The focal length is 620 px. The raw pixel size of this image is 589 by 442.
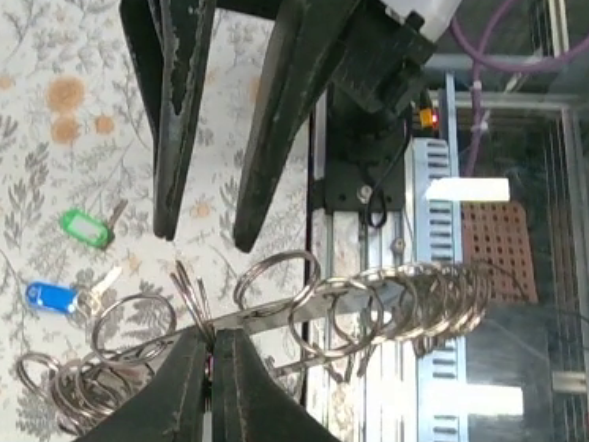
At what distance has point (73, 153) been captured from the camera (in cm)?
57.5

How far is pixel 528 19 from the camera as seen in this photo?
0.645 meters

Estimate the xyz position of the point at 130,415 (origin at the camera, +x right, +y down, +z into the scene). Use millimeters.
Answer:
(-24, 28, 84)

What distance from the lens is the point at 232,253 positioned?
544 mm

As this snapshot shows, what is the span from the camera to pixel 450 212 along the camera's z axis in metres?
0.564

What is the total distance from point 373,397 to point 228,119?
0.287m

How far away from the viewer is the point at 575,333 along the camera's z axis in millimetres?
528

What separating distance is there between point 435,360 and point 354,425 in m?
0.086

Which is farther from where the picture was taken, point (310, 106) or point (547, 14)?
point (547, 14)

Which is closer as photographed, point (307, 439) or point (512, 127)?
point (307, 439)

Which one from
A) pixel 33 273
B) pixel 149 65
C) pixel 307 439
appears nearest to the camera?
pixel 307 439

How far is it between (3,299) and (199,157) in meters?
0.221

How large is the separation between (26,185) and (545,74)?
1.656 feet

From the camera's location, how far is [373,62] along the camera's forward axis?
460 millimetres

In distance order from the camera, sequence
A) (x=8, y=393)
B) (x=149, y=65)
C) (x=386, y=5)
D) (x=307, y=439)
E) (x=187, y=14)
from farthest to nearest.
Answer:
(x=8, y=393), (x=386, y=5), (x=149, y=65), (x=187, y=14), (x=307, y=439)

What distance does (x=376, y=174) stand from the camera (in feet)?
1.851

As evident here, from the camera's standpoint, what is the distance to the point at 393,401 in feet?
1.651

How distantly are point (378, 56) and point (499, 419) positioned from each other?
29.9 centimetres

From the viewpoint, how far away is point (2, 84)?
60.1 centimetres

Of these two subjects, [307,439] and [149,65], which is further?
[149,65]

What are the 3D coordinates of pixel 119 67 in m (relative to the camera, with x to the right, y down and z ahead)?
(-0.176, -0.154, 0.610)

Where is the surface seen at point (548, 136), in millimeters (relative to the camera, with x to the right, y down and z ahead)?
(230, -76, 595)

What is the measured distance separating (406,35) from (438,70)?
18.0cm
